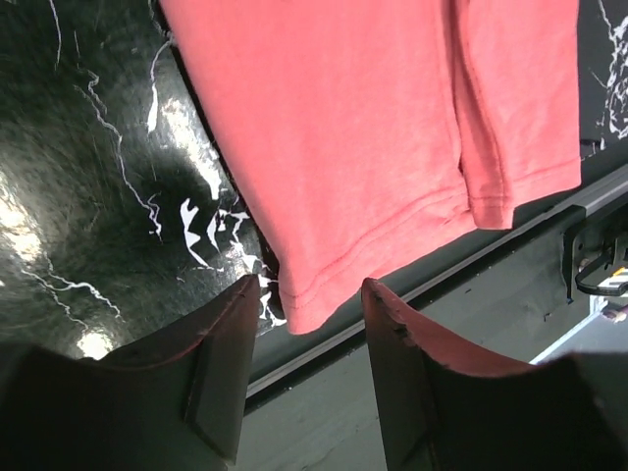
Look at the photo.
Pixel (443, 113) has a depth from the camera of 22.1 cm.
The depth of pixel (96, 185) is 15.6 cm.
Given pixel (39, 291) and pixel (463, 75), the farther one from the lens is pixel (463, 75).
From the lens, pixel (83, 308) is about 16.5 cm away.
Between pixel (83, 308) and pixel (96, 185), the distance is 5.4 cm.
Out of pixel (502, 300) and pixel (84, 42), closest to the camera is pixel (84, 42).
